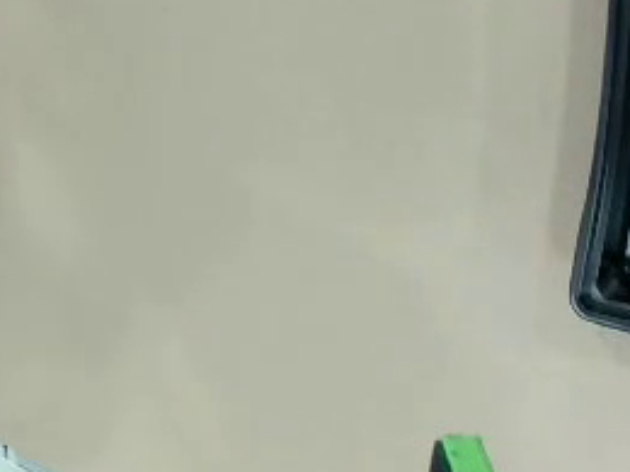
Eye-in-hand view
[request] Along the viewing direction, how far away is pixel (x=427, y=279)? Answer in mm. A rough figure will do.
[reply] Roughly 367 mm.
[request] What is the distance between the camera and pixel (x=294, y=219)? Answer in mm. A rough figure will do.
[reply] Roughly 397 mm.
[request] What's the z-distance of pixel (x=490, y=236) from the camera? Answer in mm. A rough figure will do.
[reply] Roughly 348 mm.
[request] is pixel (x=66, y=206) nearer to camera compared to pixel (x=502, y=434)
Return a boolean.
[reply] False
[request] Please estimate how far pixel (x=444, y=308) lies from pixel (x=427, y=279). Answer in mm. A rough figure will do.
[reply] Roughly 14 mm.
